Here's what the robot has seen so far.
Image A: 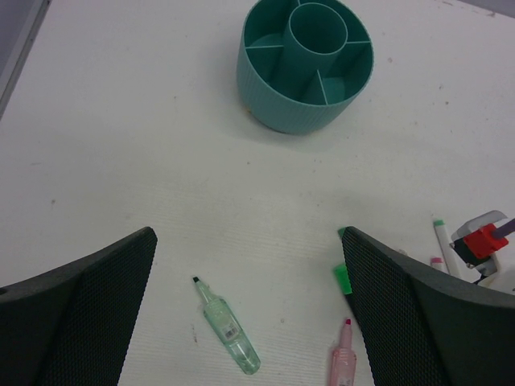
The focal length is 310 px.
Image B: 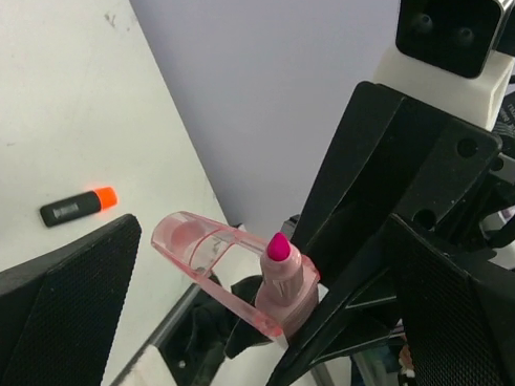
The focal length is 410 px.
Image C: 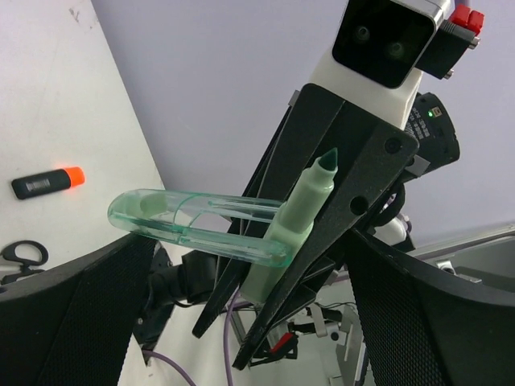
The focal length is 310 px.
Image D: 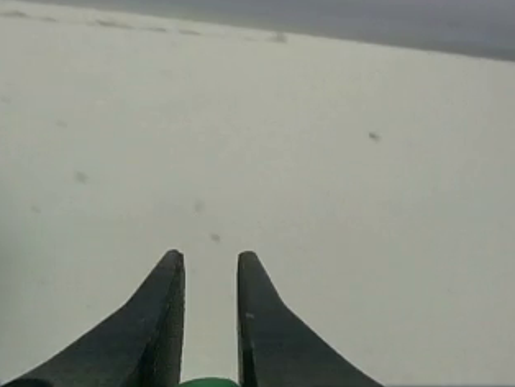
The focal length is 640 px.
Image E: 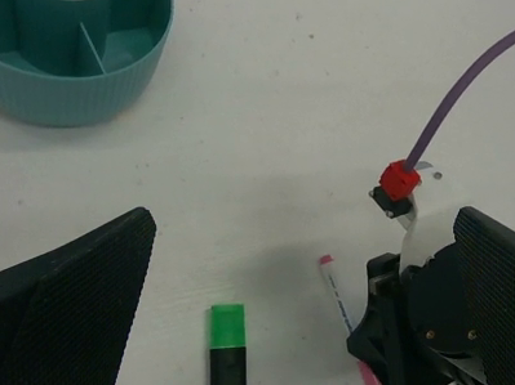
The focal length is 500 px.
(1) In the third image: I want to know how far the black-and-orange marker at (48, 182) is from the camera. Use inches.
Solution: ~14.8 inches
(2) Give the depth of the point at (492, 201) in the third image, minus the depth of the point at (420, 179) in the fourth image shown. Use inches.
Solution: 8.4 inches
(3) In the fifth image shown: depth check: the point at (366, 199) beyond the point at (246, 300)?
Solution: yep
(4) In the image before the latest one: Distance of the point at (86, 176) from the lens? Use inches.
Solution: ~18.3 inches
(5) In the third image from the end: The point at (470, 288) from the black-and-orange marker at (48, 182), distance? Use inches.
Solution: ~17.1 inches
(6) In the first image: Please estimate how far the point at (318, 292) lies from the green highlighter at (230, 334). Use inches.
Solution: ~4.4 inches
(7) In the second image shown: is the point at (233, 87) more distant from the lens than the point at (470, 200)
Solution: yep
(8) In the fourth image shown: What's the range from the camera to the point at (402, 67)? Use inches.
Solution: ~24.9 inches
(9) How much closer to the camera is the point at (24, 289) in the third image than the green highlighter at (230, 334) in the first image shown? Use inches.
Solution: 10.0 inches
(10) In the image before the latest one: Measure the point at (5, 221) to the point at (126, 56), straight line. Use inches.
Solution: ~6.9 inches
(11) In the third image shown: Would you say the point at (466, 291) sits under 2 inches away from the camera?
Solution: nope
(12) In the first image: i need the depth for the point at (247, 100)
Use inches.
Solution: ~14.7 inches
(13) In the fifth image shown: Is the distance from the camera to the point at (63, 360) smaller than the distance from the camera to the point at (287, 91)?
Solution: yep
